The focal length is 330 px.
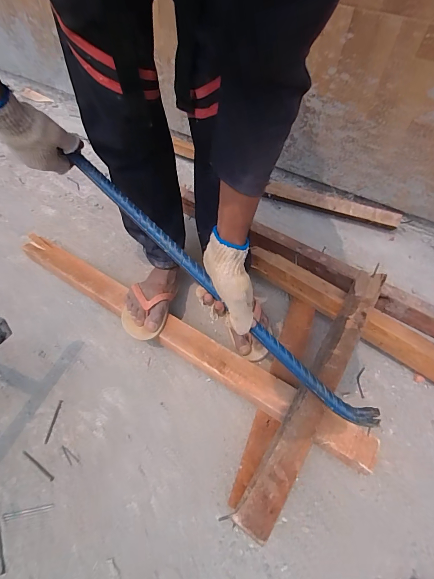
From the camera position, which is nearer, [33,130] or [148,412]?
[33,130]

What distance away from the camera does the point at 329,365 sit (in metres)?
0.575

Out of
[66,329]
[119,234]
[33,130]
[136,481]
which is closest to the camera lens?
[33,130]

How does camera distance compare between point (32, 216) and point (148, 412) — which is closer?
point (148, 412)

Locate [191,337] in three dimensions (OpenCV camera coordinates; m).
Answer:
(-0.052, 0.096, 0.672)

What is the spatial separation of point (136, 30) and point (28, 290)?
0.607m

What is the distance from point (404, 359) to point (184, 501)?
496 mm

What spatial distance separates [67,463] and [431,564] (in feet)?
1.987

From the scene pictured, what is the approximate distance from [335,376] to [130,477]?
1.276ft

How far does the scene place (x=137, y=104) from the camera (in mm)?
473

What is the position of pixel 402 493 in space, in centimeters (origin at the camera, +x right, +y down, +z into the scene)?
(31.7, 34.9, 57.0)

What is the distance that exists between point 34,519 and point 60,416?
0.161m

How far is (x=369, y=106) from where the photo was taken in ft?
2.518

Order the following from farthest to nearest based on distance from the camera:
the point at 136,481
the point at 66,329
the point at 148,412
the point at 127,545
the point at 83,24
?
the point at 66,329, the point at 148,412, the point at 136,481, the point at 127,545, the point at 83,24

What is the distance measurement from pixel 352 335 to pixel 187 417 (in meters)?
0.343

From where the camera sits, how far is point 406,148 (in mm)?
788

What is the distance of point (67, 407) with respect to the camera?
2.098ft

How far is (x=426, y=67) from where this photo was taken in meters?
0.662

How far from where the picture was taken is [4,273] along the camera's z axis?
827 millimetres

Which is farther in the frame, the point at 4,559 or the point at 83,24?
the point at 4,559

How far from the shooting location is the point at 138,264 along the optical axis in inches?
33.75

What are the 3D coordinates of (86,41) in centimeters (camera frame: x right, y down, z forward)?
(-16.7, -31.7, 42.4)

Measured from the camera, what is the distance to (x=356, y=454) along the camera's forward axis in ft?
1.725
